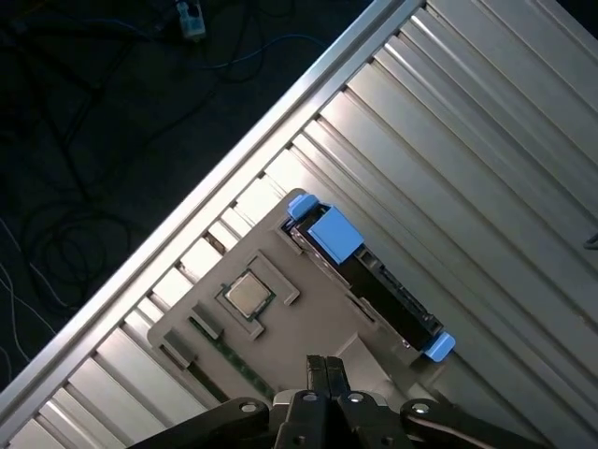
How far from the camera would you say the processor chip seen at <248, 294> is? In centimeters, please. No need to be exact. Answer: 35cm
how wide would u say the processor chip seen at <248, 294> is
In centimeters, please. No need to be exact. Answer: 3cm
